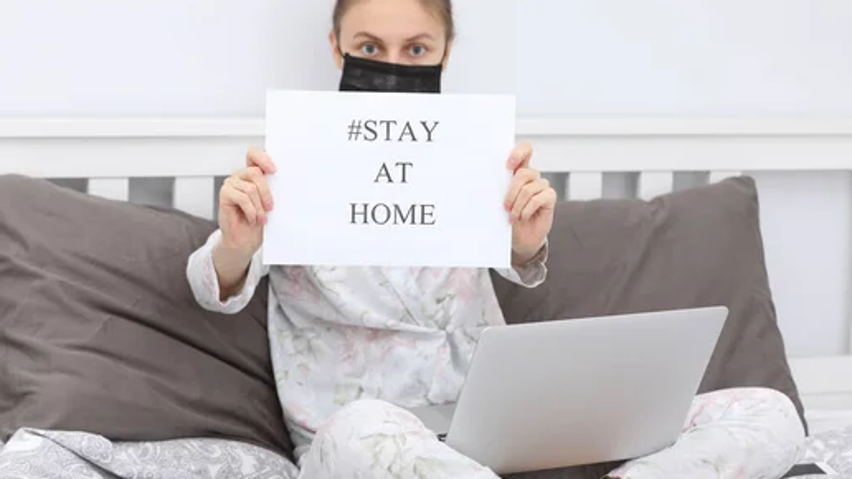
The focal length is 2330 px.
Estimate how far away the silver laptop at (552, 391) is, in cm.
275.1
